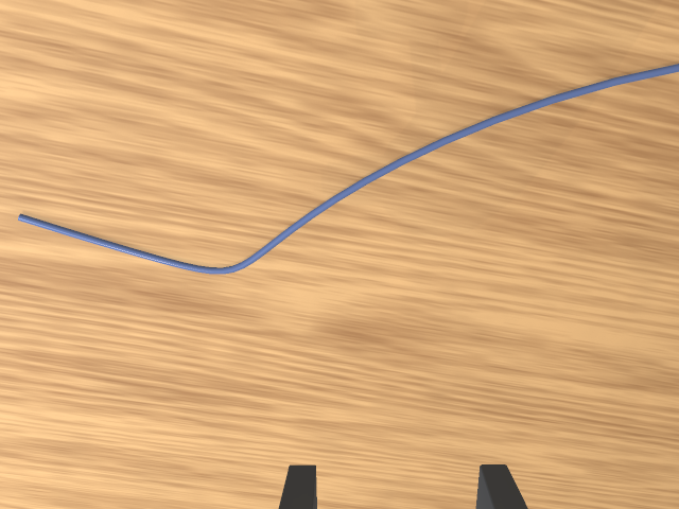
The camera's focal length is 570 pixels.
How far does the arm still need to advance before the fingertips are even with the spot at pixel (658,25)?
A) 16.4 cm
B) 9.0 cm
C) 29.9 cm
C
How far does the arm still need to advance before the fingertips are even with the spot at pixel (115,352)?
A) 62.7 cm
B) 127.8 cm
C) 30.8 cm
C
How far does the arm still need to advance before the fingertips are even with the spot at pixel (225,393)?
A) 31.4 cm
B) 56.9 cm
A
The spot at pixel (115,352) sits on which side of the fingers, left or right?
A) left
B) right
A
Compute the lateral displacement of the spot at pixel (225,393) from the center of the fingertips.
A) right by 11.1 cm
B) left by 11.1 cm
B
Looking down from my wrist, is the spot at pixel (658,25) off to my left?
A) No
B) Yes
A
